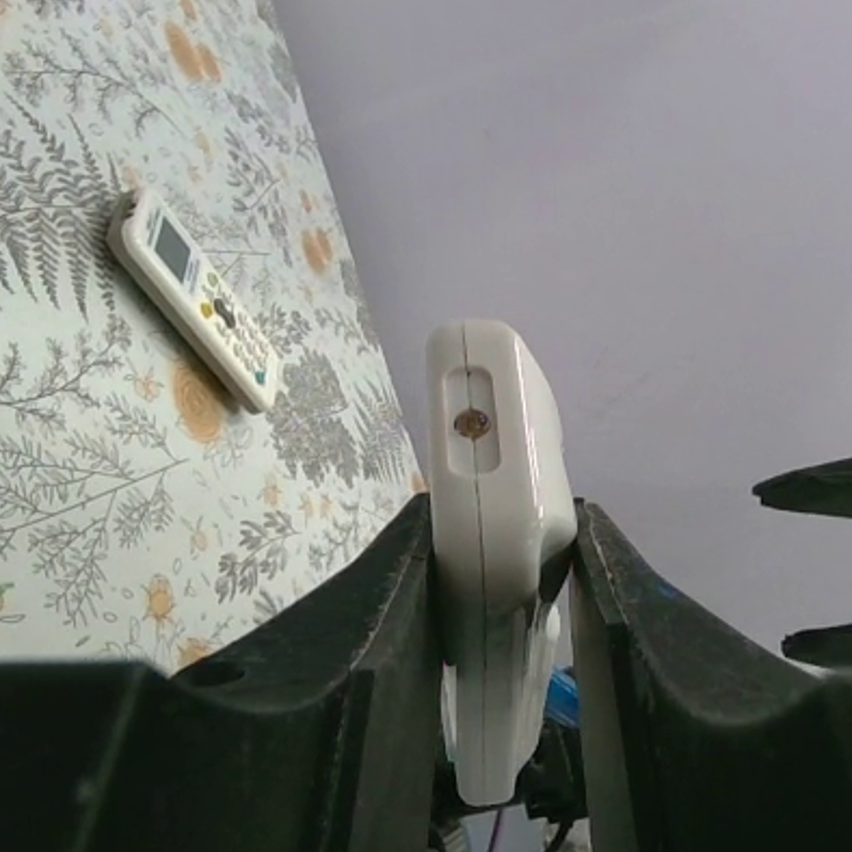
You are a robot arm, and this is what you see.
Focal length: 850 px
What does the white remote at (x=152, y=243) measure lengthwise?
129 millimetres

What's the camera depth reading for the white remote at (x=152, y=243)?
398 millimetres

